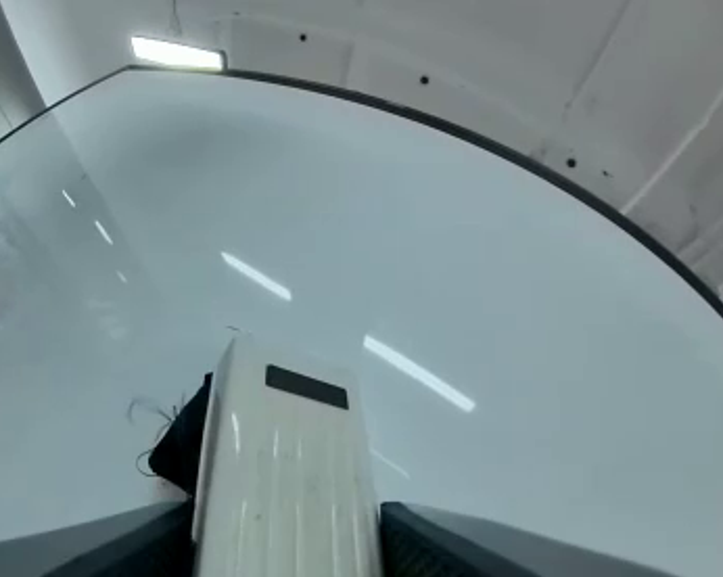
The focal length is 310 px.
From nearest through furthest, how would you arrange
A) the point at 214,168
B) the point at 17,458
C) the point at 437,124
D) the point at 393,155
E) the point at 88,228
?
the point at 17,458
the point at 88,228
the point at 214,168
the point at 393,155
the point at 437,124

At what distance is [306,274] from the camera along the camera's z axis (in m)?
0.178

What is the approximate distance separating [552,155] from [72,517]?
2590mm

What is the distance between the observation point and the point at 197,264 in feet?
0.574

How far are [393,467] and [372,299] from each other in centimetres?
8.6

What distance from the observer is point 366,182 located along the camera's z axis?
0.793ft

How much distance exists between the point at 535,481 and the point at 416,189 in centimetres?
20.2

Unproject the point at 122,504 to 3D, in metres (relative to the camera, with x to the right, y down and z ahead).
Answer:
(-0.098, 0.089, 0.087)

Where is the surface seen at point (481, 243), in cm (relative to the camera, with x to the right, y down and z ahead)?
(8.0, -3.1, 21.4)

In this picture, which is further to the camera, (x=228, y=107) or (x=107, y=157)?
(x=228, y=107)

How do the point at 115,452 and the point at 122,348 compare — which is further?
the point at 122,348

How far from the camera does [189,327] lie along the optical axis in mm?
147

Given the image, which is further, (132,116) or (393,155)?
(132,116)

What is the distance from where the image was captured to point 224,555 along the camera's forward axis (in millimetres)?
47

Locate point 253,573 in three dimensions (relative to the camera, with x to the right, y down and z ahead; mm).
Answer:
(-20, 59, 47)

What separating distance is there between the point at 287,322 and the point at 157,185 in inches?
7.07

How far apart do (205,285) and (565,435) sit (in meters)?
0.207

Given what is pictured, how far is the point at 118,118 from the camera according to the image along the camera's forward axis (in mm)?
325

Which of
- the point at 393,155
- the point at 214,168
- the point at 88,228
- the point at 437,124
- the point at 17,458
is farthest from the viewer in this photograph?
the point at 437,124

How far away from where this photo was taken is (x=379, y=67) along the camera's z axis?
229.2 cm

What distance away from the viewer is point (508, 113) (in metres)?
2.028

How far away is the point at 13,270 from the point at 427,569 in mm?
317

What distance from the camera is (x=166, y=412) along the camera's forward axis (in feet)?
0.385
